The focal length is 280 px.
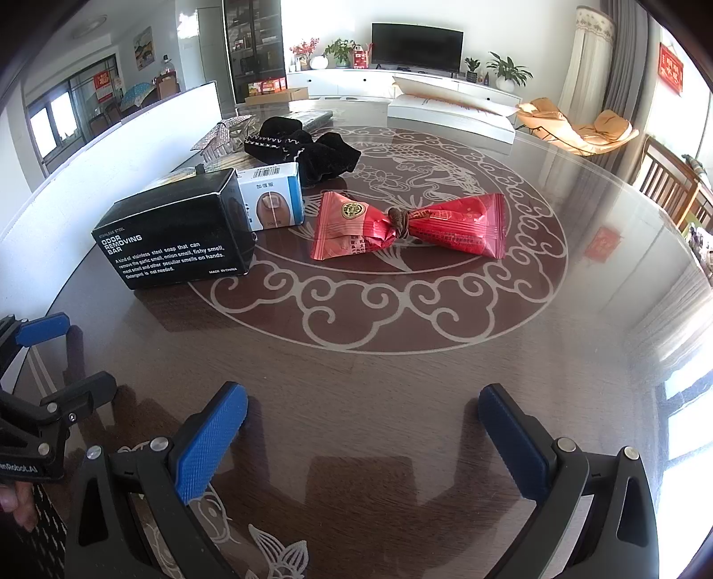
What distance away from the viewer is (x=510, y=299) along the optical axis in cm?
14.8

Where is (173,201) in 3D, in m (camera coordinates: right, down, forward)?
(-0.097, -0.055, 0.111)

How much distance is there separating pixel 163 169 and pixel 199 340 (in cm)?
29.4

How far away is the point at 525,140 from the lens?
1.177ft

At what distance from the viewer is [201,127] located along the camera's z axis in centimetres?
29.1

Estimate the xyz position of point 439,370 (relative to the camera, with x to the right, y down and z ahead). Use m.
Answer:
(0.037, 0.030, 0.123)

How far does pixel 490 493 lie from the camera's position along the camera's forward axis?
87 mm

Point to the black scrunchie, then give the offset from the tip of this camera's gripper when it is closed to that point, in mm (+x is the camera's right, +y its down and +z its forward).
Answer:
(307, 149), offset (-44, -162, 64)

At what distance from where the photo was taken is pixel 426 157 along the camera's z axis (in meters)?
0.26

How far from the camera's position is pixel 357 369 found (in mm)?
124

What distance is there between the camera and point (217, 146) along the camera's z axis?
0.687 ft

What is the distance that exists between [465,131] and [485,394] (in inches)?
16.08

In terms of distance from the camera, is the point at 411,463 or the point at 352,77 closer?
the point at 411,463

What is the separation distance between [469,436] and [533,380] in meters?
0.05

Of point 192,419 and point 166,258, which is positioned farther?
point 166,258

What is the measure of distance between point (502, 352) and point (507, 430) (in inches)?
2.23

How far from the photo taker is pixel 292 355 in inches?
5.03

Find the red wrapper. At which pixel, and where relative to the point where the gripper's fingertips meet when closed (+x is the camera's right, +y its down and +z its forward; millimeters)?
(407, 225), offset (26, -83, 24)

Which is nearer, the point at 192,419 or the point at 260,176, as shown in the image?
the point at 192,419
